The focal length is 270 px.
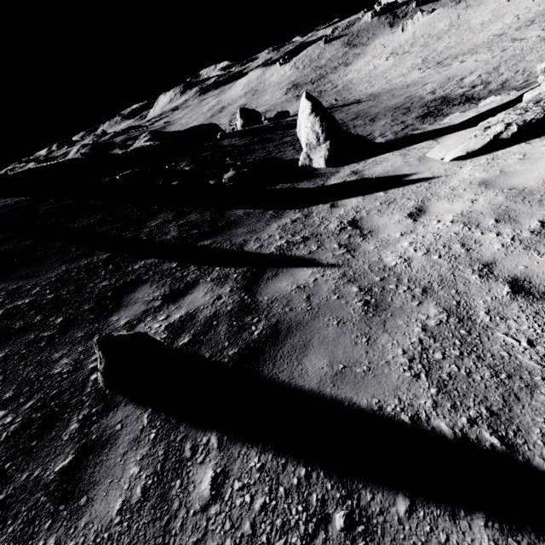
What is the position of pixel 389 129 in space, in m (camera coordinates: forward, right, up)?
(16.05, 6.90, 8.40)

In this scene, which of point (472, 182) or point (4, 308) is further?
point (472, 182)

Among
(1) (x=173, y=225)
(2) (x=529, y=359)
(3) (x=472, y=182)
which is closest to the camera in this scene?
(2) (x=529, y=359)

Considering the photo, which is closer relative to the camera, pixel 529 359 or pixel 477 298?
pixel 529 359

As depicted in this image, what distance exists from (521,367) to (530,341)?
30 centimetres

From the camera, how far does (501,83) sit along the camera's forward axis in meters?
19.1

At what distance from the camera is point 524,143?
538cm

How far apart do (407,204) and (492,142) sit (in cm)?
266

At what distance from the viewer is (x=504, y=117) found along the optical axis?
5.93 meters

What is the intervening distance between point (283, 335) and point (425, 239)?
2496mm

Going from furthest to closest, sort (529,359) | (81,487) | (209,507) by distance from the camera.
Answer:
(529,359) → (81,487) → (209,507)

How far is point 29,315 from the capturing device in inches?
155

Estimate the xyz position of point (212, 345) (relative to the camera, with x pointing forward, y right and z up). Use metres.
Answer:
(2.94, -0.65, -0.79)

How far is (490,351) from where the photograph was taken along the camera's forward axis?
7.50 ft

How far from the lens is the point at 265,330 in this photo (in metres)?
3.00

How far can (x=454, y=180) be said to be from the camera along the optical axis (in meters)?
5.27

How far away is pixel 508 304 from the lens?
258cm

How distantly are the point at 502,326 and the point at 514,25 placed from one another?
55.2 m

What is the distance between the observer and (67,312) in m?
3.94

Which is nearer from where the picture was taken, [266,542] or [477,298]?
[266,542]

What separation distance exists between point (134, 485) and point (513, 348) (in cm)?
309

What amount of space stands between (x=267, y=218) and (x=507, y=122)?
18.0ft

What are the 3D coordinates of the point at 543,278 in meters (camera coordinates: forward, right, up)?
(2.65, 2.64, -0.06)
